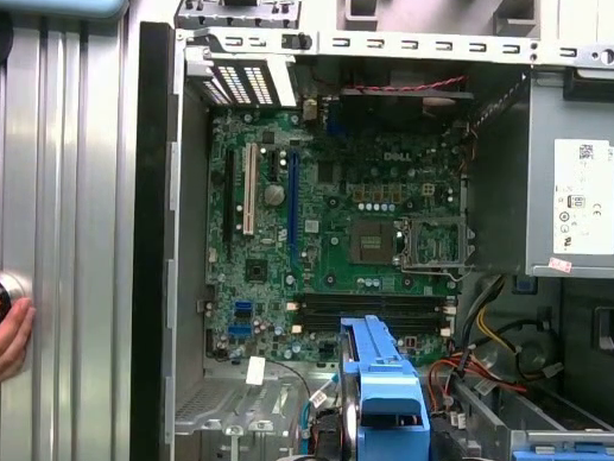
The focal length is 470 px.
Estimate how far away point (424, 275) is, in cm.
45.6
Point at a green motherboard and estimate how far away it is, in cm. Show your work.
Pixel: (334, 222)
Edges: (208, 227), (468, 235)
Apparent span = √((468 - 208)² + (235 - 227)²) = 260 px
Actual span ≈ 24.5 cm
Depth = focal length · actual span / apparent span = 470 · 24.5 / 260 = 44.3 cm
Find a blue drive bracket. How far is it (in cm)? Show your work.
Pixel: (394, 421)
Edges: (360, 420), (426, 413)
Apparent span = √((426 - 360)² + (420 - 413)²) = 66 px
Actual span ≈ 2.0 cm
Depth = focal length · actual span / apparent span = 470 · 2.0 / 66 = 14.2 cm
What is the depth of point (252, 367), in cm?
40.4
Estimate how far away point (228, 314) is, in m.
0.45
